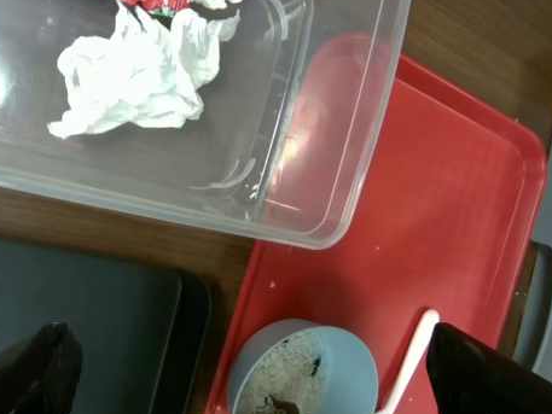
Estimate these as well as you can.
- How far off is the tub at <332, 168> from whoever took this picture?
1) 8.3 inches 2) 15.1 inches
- 1
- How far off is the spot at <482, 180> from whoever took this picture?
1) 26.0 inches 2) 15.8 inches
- 2
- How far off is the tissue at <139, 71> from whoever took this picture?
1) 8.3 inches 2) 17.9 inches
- 1
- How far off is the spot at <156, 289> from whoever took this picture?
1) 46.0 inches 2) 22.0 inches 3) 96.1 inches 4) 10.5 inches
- 4
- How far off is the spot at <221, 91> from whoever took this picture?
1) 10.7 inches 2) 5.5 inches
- 1
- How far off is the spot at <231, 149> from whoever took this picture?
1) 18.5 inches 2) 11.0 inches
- 2
